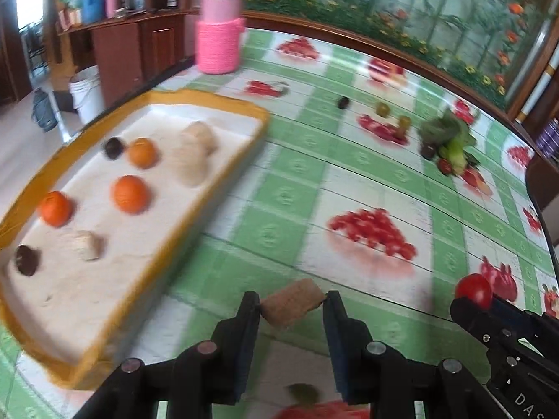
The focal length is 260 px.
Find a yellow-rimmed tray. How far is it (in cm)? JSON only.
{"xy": [89, 324], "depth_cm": 13.9}
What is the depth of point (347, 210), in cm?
24.8
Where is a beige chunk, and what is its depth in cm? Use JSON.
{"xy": [290, 303], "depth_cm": 10.8}
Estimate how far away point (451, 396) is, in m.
0.048
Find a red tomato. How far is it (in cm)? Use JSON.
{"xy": [472, 286], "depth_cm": 14.0}
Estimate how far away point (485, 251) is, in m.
0.264
